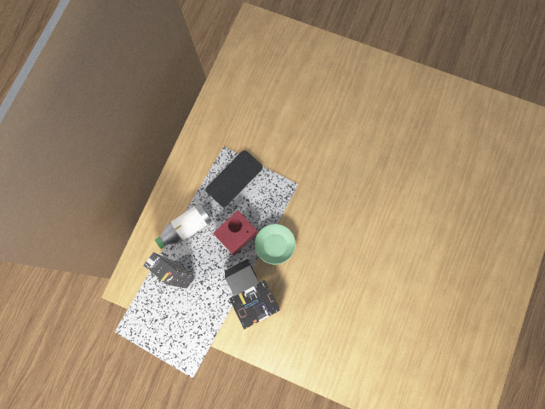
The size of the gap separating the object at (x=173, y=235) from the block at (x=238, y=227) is 0.029 m.
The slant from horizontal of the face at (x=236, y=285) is 18 degrees.
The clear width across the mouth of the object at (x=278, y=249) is 0.099 m.
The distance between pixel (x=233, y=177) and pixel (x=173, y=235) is 0.220 m.
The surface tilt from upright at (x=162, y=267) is 89 degrees.
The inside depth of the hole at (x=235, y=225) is 0.025 m.
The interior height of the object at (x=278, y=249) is 0.023 m.
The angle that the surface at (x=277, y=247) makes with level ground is 0 degrees.
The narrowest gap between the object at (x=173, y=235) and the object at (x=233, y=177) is 0.035 m.
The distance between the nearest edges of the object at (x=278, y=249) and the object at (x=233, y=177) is 0.116 m.
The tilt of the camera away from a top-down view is 13 degrees.
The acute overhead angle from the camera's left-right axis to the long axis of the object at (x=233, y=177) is 47 degrees.
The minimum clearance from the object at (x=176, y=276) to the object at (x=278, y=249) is 0.168 m.
